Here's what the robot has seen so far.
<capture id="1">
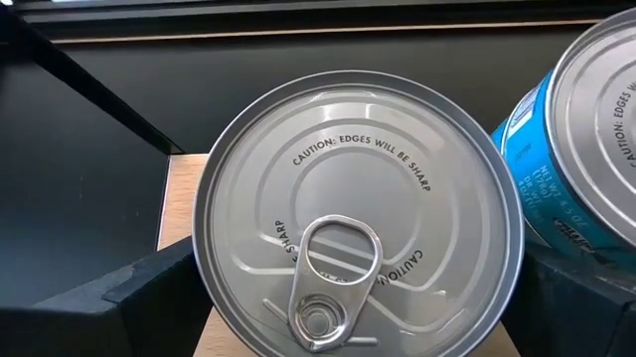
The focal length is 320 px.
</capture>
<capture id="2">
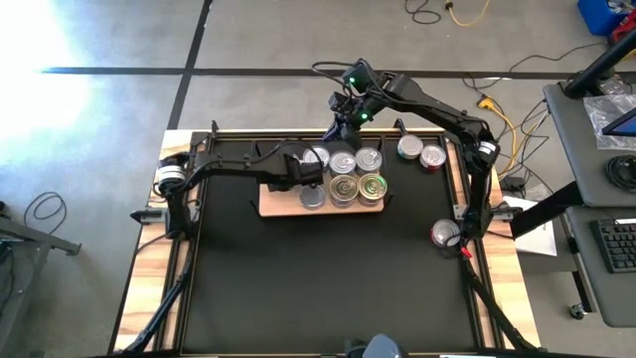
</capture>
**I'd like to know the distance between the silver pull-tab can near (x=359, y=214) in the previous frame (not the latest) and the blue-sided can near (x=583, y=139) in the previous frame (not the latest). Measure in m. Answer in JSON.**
{"answer_m": 0.062}

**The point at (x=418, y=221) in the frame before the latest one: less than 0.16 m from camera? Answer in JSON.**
{"answer": true}

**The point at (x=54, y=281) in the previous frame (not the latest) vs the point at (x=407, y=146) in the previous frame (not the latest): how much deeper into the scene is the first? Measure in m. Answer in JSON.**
{"answer_m": 0.107}

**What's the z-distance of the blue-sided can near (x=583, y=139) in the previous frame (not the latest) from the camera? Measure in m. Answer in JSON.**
{"answer_m": 0.084}

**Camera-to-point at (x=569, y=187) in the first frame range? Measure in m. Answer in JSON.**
{"answer_m": 0.082}

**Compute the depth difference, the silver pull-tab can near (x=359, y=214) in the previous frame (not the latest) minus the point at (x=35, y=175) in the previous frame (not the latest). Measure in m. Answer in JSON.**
{"answer_m": -0.137}

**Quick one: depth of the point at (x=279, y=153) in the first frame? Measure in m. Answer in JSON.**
{"answer_m": 0.089}

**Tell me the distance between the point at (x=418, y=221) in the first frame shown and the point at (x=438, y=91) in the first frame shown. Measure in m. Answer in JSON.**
{"answer_m": 0.153}

